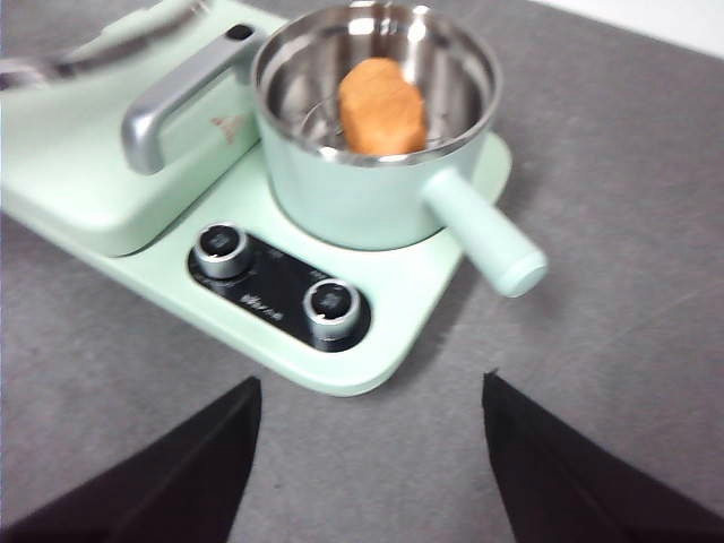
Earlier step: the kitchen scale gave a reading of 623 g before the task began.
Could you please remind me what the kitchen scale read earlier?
The kitchen scale read 623 g.
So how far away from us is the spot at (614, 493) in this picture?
about 7.3 cm
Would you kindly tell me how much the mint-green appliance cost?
Sorry, the photo can't tell
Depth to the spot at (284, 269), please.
about 34.1 cm
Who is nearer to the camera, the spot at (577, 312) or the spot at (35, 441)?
the spot at (35, 441)
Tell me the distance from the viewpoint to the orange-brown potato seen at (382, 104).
about 31.5 cm
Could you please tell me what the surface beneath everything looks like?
A plain dark grey surface
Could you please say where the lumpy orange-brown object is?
The lumpy orange-brown object is inside the round pot.
